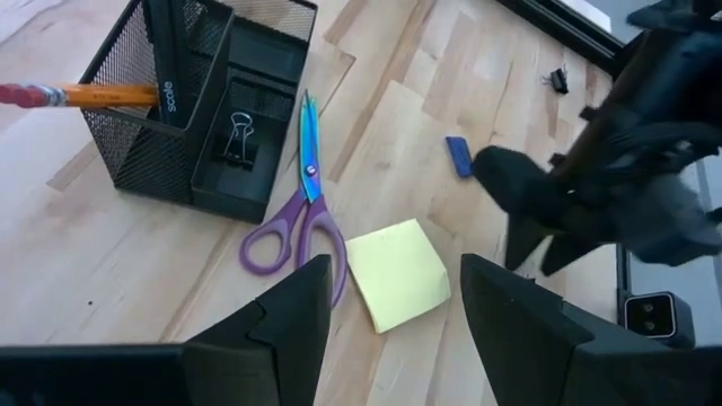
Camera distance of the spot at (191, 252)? Its depth is about 259 mm.
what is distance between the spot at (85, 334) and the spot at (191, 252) They're about 76 mm apart.
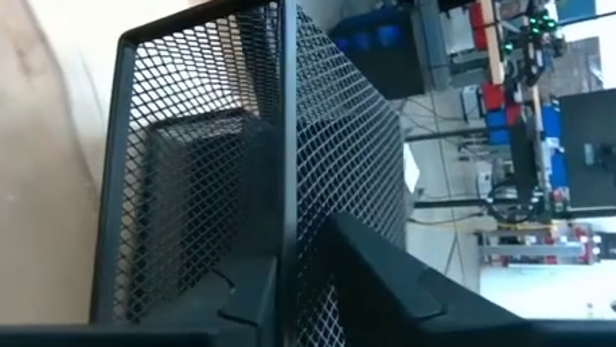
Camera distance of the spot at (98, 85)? Its depth is about 166 mm.
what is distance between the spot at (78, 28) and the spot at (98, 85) They're about 22 mm apart.
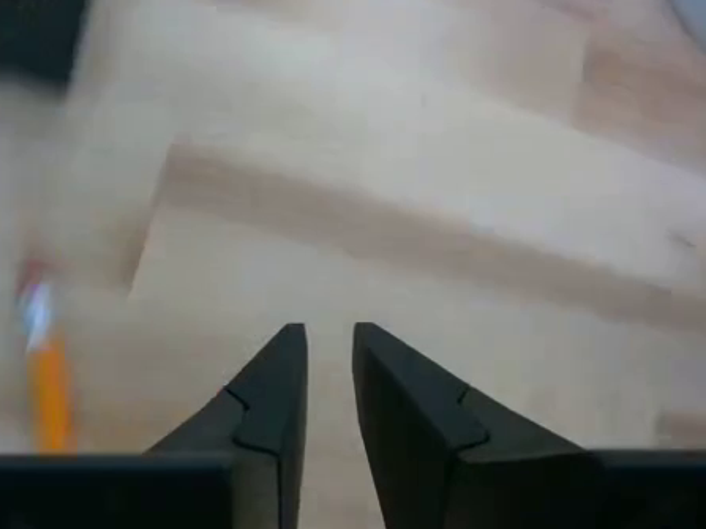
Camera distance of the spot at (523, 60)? Its depth is about 185 mm.
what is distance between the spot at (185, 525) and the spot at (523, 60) They're about 188 mm apart.
